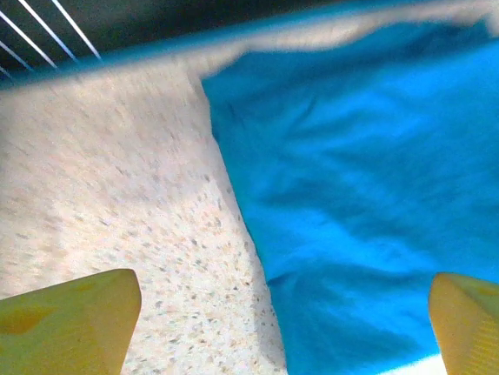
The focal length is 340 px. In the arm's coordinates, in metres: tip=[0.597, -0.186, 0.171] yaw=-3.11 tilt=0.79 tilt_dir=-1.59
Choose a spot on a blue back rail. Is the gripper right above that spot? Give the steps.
Blue back rail: at (261, 26)
Where the gripper would land: (273, 283)
Offset right in the image ≈ -0.012 m
Offset up in the image ≈ 0.208 m
Image right, in the arm's axes = (cos(yaw), sin(yaw)) = (cos(-3.11), sin(-3.11)) = (-1.000, -0.032)
Image up, in the arm's axes = (-sin(yaw), cos(yaw)) = (0.032, -1.000)
Move = offset right * image right + offset up * image up = -0.012 * (-1.000, -0.032) + 0.208 * (0.032, -1.000) = (0.019, -0.208) m
New position = tip + move = (0.597, -0.186) + (0.019, -0.208) = (0.616, -0.394) m
Length of the move = sqrt(0.019^2 + (-0.208)^2) = 0.209 m
Lined up (within 0.02 m)? 0.209 >= 0.02, so no
